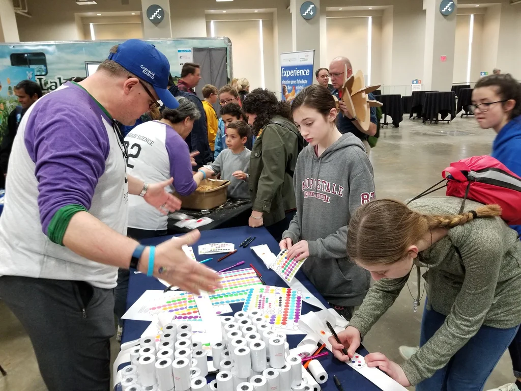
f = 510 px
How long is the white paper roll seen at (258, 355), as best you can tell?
Around 0.07 meters
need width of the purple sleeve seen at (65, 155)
Around 0.17 meters
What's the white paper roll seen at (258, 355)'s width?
Around 0.03 meters
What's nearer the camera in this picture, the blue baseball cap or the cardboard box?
The blue baseball cap
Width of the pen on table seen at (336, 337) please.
Around 0.01 meters
